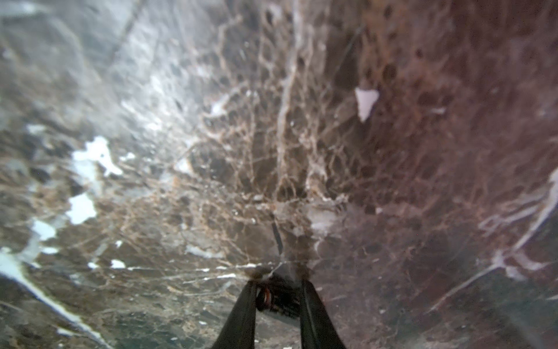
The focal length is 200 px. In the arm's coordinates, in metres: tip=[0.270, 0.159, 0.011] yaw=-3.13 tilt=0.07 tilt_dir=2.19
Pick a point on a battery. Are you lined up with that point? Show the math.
Battery: at (276, 299)
Going straight down, the gripper lands at: (274, 289)
Gap right in the picture ≈ 0.001 m
Gap up in the picture ≈ -0.008 m
Picture right, in the arm's axes = (cos(yaw), sin(yaw)) = (cos(-3.13), sin(-3.13)) = (-1.000, -0.012)
Picture up, in the arm's axes = (-sin(yaw), cos(yaw)) = (0.012, -1.000)
Move = gap right × picture right + gap up × picture up = 0.001 × (-1.000, -0.012) + (-0.008) × (0.012, -1.000) = (-0.001, 0.008) m
Goal = tip + move = (0.270, 0.159) + (-0.001, 0.008) = (0.269, 0.167) m
Distance to move = √((-0.001)² + 0.008²) = 0.008 m
Lined up (within 0.02 m)? 0.008 < 0.02, so yes
